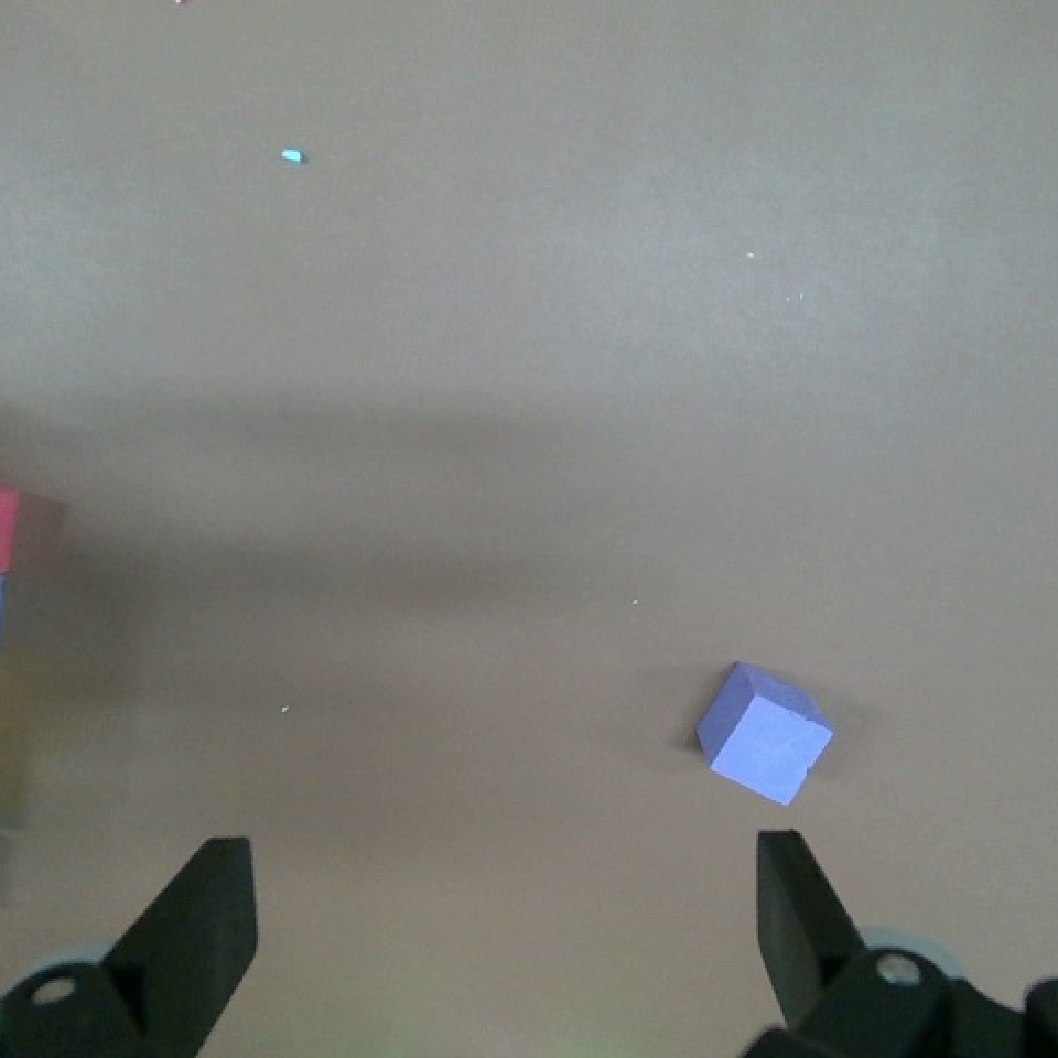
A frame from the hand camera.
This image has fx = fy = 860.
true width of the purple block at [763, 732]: 3.0 in
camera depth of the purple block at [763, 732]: 21.2 in
